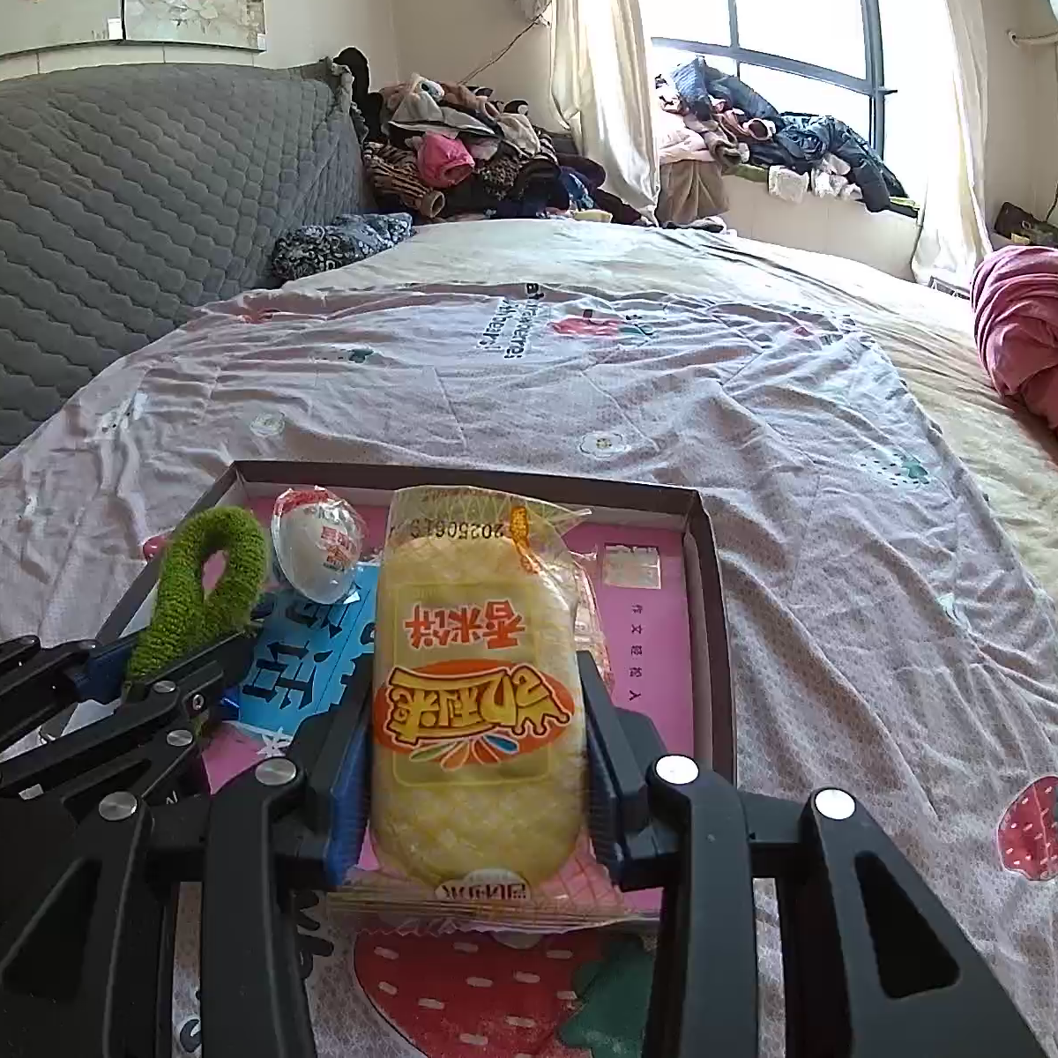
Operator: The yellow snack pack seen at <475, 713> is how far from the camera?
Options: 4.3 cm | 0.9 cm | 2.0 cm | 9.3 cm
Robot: 9.3 cm
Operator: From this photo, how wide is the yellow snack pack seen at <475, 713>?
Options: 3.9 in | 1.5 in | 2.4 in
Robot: 1.5 in
